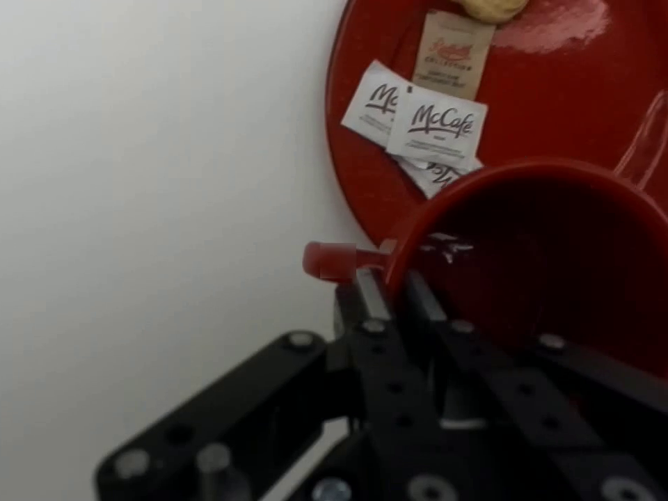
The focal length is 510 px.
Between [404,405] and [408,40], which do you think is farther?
[408,40]

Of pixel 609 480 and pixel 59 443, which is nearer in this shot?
pixel 609 480

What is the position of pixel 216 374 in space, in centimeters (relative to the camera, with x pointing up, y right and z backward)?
(-8.4, -8.0, -34.0)

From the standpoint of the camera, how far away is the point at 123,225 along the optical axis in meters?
0.31

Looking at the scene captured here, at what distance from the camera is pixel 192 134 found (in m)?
0.30

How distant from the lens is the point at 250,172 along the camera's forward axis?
1.034ft

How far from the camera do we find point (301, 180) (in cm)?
32.2

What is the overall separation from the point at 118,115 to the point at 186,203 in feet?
0.21

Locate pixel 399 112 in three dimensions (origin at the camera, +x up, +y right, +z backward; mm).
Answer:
(81, 37, -303)

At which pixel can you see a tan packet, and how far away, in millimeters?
[453, 56], 315 millimeters

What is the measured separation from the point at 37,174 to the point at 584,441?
1.015 ft

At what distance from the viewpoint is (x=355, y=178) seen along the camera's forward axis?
306 millimetres

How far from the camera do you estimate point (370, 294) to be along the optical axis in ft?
0.50

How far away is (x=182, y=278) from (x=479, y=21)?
240 millimetres

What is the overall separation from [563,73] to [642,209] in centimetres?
20.1

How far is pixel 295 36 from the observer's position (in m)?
0.30

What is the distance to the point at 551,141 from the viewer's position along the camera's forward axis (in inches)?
13.31

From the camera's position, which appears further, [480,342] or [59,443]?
[59,443]
